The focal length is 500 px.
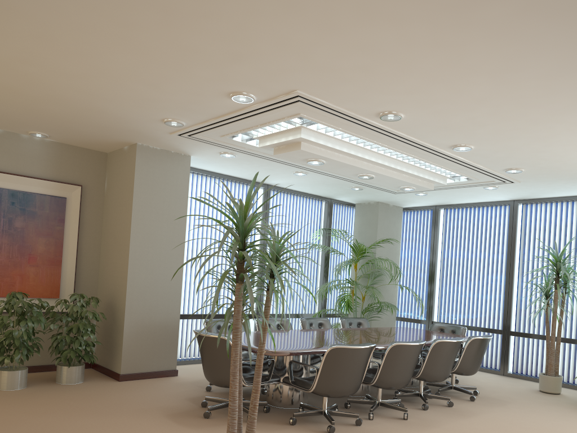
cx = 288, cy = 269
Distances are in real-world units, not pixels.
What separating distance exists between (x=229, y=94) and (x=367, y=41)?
1.55 metres

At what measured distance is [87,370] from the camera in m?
6.80

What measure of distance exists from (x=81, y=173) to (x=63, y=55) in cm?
321

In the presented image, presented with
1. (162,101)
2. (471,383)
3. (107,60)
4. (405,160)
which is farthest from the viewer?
(471,383)

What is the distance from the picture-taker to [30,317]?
18.8 ft

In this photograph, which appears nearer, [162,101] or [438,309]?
[162,101]

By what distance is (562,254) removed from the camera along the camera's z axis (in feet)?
23.2

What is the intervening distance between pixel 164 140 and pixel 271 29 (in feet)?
10.8

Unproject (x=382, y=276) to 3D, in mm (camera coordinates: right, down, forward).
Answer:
(1861, 142, 9856)

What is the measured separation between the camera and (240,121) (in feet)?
16.8

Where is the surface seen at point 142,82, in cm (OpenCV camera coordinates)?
(-125, -160, 425)

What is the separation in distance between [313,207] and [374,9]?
6690 mm

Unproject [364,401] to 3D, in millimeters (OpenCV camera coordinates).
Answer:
(862, 1498, 5652)

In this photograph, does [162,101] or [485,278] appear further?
[485,278]

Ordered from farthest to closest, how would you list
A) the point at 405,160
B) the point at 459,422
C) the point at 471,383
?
the point at 471,383 > the point at 405,160 > the point at 459,422

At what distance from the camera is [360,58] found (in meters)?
3.52

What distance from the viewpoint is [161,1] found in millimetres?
2945

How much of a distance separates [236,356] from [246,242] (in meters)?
0.66

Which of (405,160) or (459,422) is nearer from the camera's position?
(459,422)

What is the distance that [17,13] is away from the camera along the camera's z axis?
126 inches

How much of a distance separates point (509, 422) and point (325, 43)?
451cm

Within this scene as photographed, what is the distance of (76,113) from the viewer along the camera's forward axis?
17.3 feet

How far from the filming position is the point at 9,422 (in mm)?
4445
